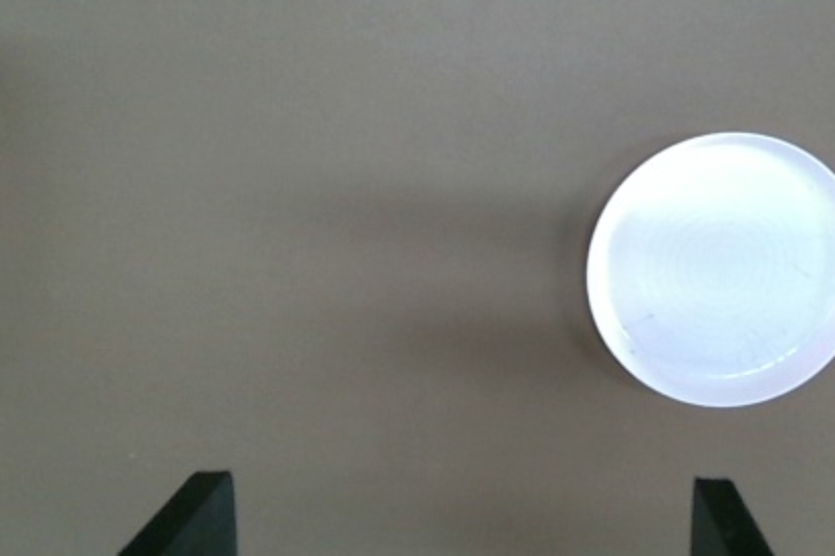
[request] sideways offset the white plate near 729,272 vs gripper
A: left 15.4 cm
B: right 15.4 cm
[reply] B
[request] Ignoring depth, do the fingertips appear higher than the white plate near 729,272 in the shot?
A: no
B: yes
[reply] A
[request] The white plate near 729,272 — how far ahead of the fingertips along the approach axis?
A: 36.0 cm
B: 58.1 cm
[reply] A
